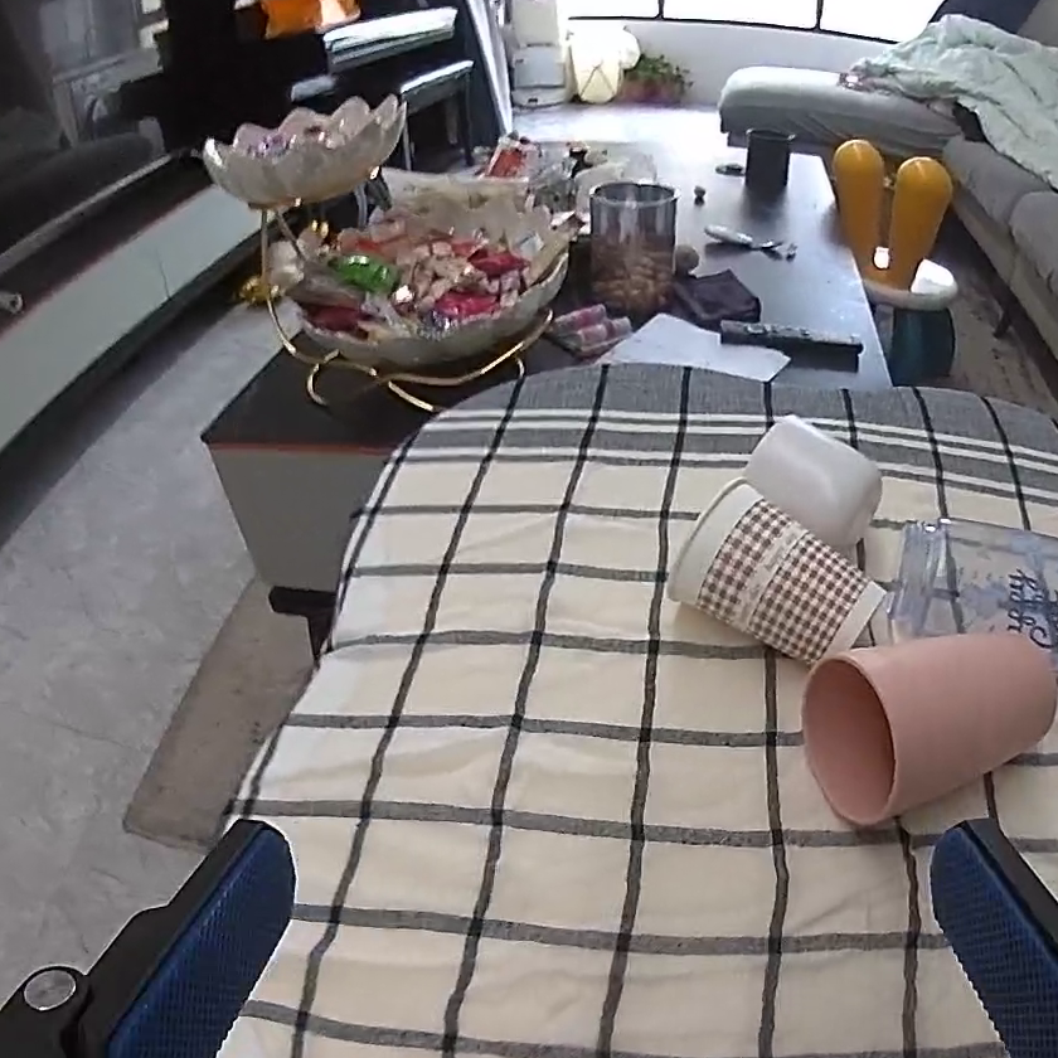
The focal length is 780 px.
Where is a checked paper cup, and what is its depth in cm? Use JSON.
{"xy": [780, 572], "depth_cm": 35.2}
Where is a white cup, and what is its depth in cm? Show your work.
Position in the image: (811, 477)
Opposite edges: (757, 443), (872, 517)
Size in the image = sqrt((872 - 757)^2 + (517 - 443)^2) = 137 px
Physical size ≈ 7.5 cm
Distance = focal length * physical size / size in the image = 780 * 7.5 / 137 = 42.7 cm
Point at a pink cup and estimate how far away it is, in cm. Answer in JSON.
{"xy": [925, 723], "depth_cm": 28.1}
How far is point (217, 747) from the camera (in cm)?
91.1
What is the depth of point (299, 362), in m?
0.776
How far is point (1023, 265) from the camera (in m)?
1.463
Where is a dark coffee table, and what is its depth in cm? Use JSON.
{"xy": [286, 412], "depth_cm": 71.4}
